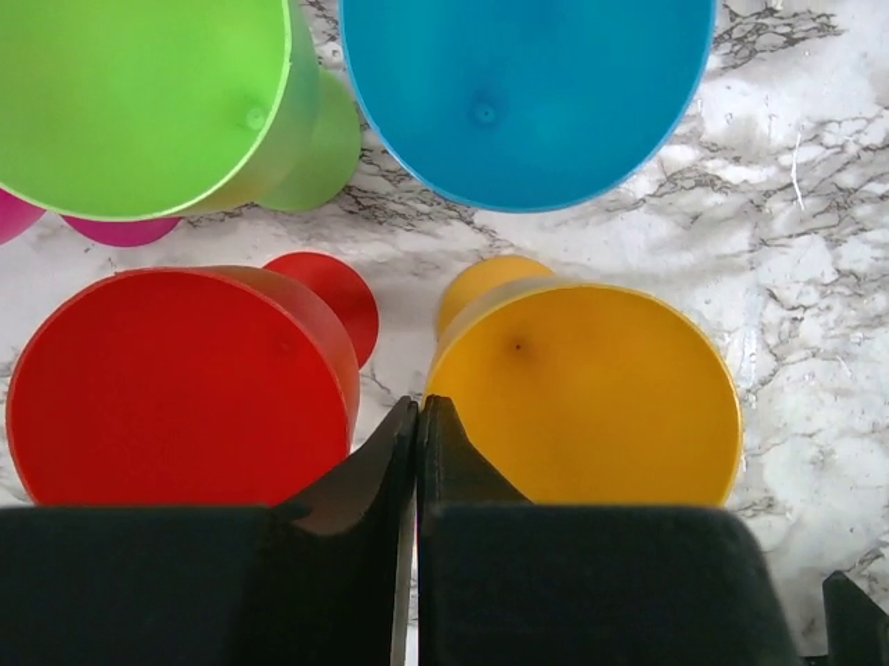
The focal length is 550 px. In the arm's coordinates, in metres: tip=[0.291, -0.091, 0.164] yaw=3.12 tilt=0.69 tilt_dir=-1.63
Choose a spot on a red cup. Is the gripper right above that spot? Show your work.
Red cup: at (174, 385)
Where the gripper would land: (424, 324)
Error right in the image ~ -0.074 m
Error up in the image ~ 0.003 m
Image right, in the arm's axes = (cos(yaw), sin(yaw)) = (cos(3.12), sin(3.12)) = (-1.000, 0.022)
Image up, in the arm's axes = (-sin(yaw), cos(yaw)) = (-0.022, -1.000)
Move = error right * image right + error up * image up = -0.074 * (-1.000, 0.022) + 0.003 * (-0.022, -1.000) = (0.074, -0.005) m
Goal = tip + move = (0.291, -0.091) + (0.074, -0.005) = (0.365, -0.096) m
Length of the move = sqrt(0.074**2 + (-0.005)**2) = 0.074 m
Lined up (within 0.02 m)? 0.074 >= 0.02, so no
